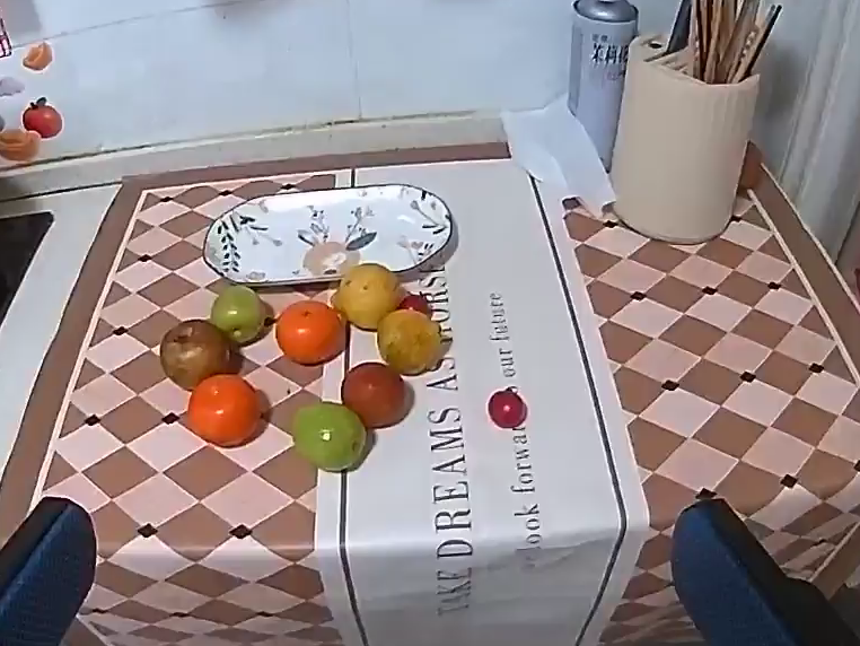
Scanning the image right to left, which of the reddish fruit @ (508, 411) or the green apple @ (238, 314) would the arm reach last?
=> the green apple
If a line-scan sensor read this frame column by column starting from the right edge, which would it capture first, the reddish fruit @ (508, 411) or the green apple?
=> the reddish fruit
Dragging the oval patterned plate @ (295, 237) to the right in the image: away from the centre or toward the centre?
=> toward the centre
Say someone nudges the oval patterned plate @ (295, 237) straight away from the middle of the picture. Would it slide left or right?
=> left
